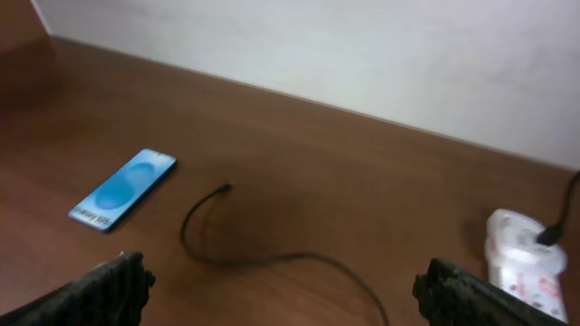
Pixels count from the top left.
- how far do the fingers have to go forward to get to the phone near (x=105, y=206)
Reply in plain English.
- Close to 28.7 cm.
- How far sideways must you move the gripper to be aligned with the phone? Reply in plain English.
- 26.7 cm to the left, approximately.
